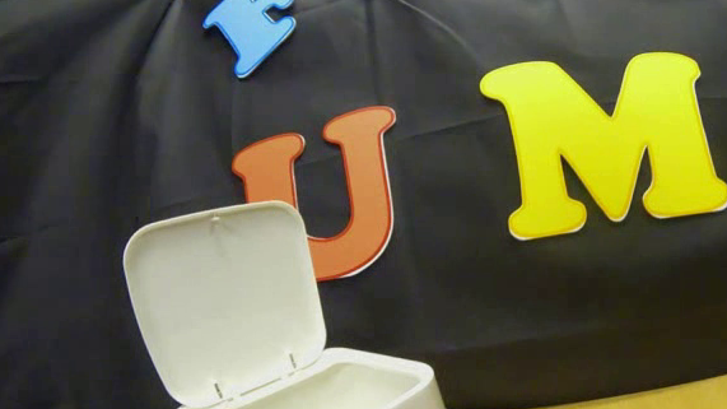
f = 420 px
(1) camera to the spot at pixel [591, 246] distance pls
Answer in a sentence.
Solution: The camera is separated from the spot at pixel [591, 246] by 48.4 centimeters.
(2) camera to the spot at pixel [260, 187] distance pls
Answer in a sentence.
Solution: The camera is separated from the spot at pixel [260, 187] by 71.3 centimeters.
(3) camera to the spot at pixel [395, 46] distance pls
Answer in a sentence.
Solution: The camera is separated from the spot at pixel [395, 46] by 65.9 centimeters.
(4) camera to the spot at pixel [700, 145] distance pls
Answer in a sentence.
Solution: The camera is separated from the spot at pixel [700, 145] by 42.1 centimeters.
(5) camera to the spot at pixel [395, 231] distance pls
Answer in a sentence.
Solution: The camera is separated from the spot at pixel [395, 231] by 60.3 centimeters.
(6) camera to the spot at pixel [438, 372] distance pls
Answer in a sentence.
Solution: The camera is separated from the spot at pixel [438, 372] by 57.4 centimeters.
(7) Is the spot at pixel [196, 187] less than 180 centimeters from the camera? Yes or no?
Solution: Yes.
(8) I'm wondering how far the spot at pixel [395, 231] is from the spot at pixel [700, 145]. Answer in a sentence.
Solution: The distance separating the spot at pixel [700, 145] and the spot at pixel [395, 231] is roughly 46.9 centimeters.
